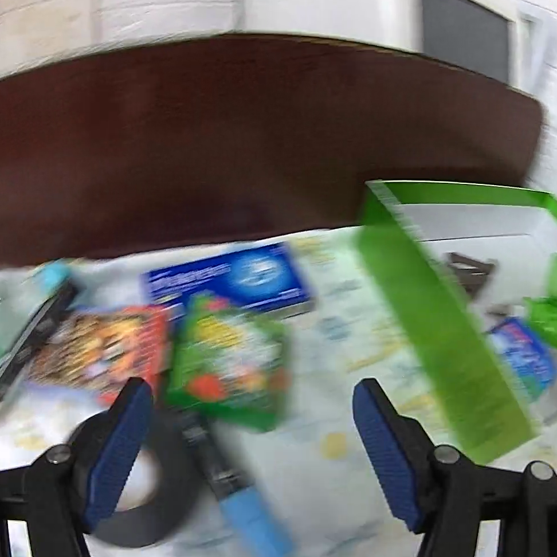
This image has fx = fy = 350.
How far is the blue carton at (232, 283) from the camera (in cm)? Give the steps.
True size ≈ 9.7 cm
Endpoints: (148, 298), (298, 272)
Apparent size = √((298 − 148)² + (298 − 272)²) = 152 px
Depth = focal length × true size ÷ apparent size = 350 × 9.7 ÷ 152 = 22.3 cm
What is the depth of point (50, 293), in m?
0.181
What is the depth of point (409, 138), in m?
0.225
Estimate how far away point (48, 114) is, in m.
0.145
